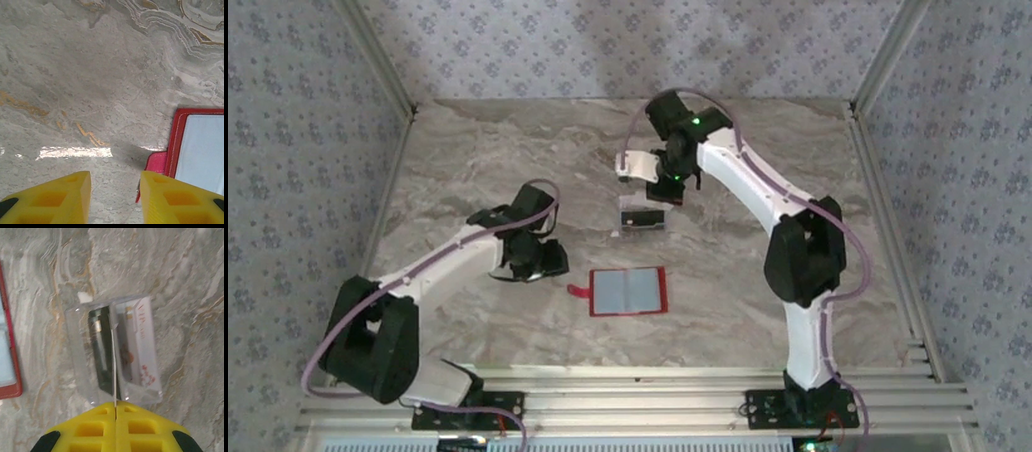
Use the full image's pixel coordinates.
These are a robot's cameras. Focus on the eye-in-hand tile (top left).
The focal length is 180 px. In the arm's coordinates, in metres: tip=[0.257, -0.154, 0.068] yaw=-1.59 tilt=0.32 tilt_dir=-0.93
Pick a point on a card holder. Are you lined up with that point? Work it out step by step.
Card holder: at (208, 149)
Where the gripper would land: (97, 139)
Gap right in the image: about 0.102 m
Gap up in the image: about -0.019 m
Image right, in the arm's axes = (cos(yaw), sin(yaw)) = (cos(-1.59), sin(-1.59)) = (-0.019, -1.000)
Image up, in the arm's axes = (-sin(yaw), cos(yaw)) = (1.000, -0.019)
Move = gap right * image right + gap up * image up = 0.102 * (-0.019, -1.000) + (-0.019) * (1.000, -0.019) = (-0.021, -0.102) m
Target = tip + move = (0.257, -0.154) + (-0.021, -0.102) = (0.236, -0.256) m
Length of the move = sqrt((-0.021)^2 + (-0.102)^2) = 0.104 m
Lined up (within 0.02 m)? 0.104 >= 0.02, so no
